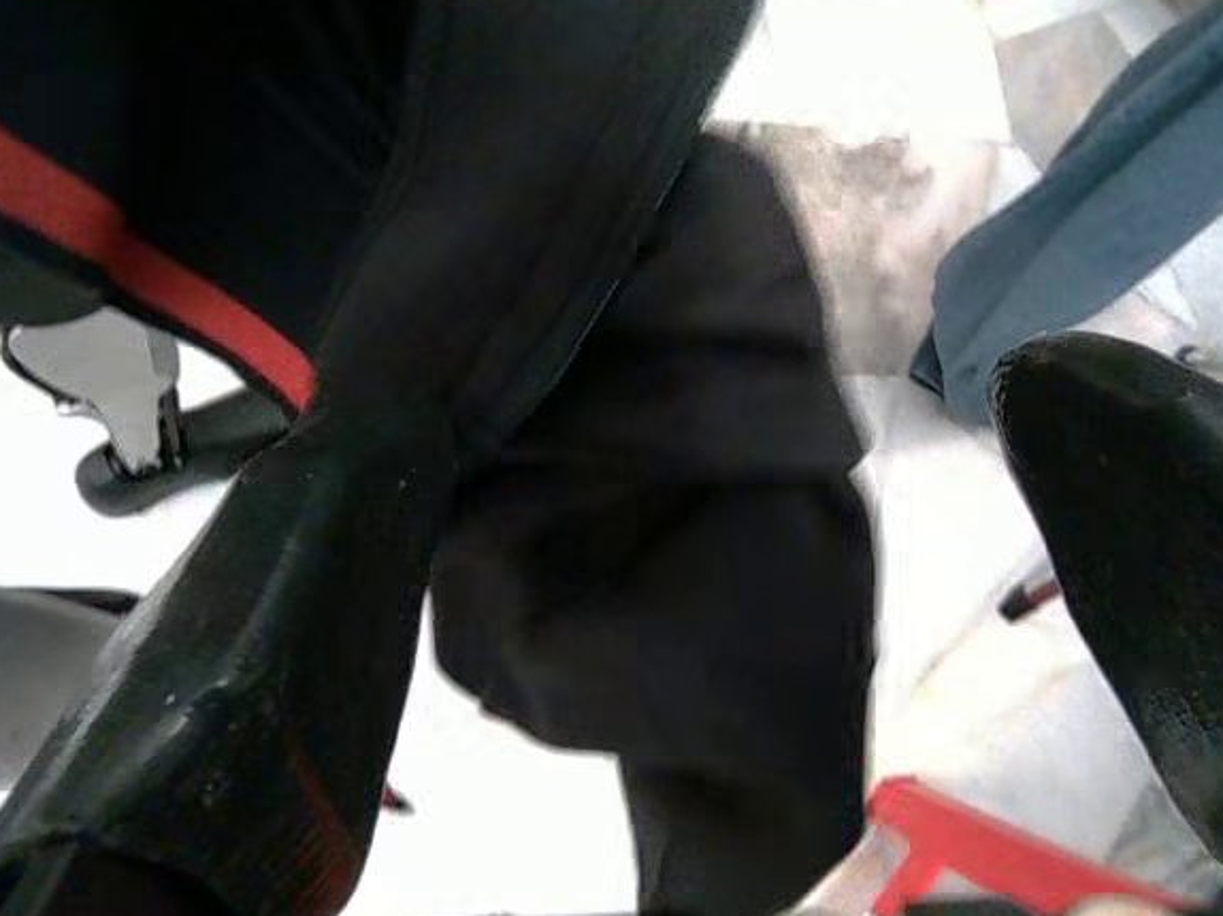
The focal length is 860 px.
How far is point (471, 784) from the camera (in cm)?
68.5
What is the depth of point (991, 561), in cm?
83.7
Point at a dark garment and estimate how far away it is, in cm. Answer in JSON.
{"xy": [1217, 103], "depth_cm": 43.8}
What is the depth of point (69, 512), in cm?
67.4
